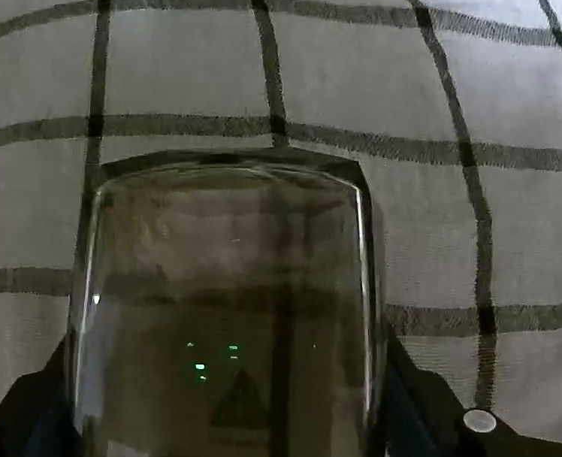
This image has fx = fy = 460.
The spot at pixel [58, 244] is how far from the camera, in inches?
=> about 5.2 inches
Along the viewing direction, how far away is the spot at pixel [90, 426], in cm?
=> about 8.1 centimeters
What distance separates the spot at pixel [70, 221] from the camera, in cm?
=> about 13.4 centimeters
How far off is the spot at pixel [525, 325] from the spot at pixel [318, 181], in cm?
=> about 8.5 centimeters
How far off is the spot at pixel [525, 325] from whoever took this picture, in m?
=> about 0.126 meters
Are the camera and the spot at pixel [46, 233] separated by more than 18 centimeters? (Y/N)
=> N
